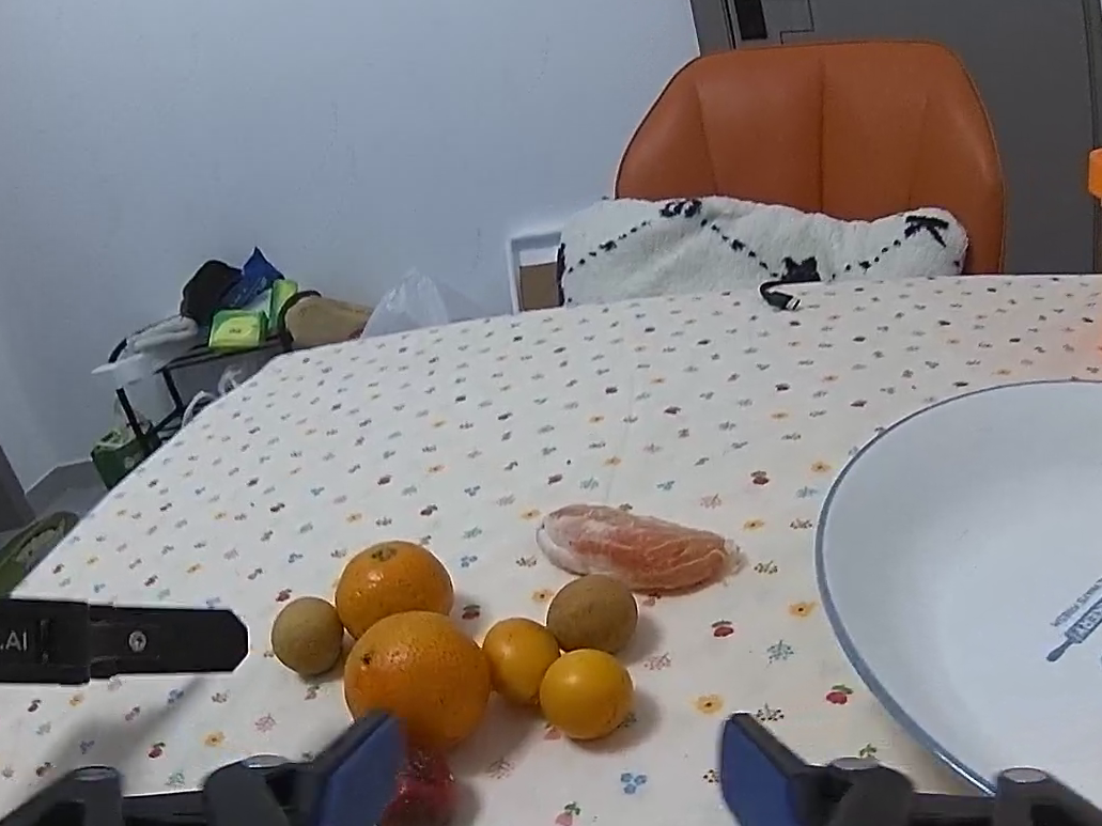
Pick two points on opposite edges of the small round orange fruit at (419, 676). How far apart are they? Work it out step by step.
Real size ≈ 4.0 cm
Endpoints: (356, 642), (483, 710)
Size in the image = √((483 - 356)² + (710 - 642)²) = 144 px
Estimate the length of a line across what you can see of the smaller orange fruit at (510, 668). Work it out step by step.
Real size ≈ 2.4 cm
Endpoints: (499, 694), (533, 621)
Size in the image = √((533 - 499)² + (694 - 621)²) = 81 px
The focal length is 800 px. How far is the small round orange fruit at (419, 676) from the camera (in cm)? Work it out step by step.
Distance = focal length × real size / size in the image = 800 × 4.0 / 144 = 22.2 cm
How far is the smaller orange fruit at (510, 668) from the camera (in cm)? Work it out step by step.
Distance = focal length × real size / size in the image = 800 × 2.4 / 81 = 23.7 cm
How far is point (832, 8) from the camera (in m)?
1.288
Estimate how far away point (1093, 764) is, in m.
0.162
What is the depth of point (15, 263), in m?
2.019
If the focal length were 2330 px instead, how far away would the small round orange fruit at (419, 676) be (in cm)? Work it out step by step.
Distance = focal length × real size / size in the image = 2330 × 4.0 / 144 = 64.7 cm
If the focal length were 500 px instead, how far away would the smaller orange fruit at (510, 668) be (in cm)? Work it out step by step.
Distance = focal length × real size / size in the image = 500 × 2.4 / 81 = 14.8 cm
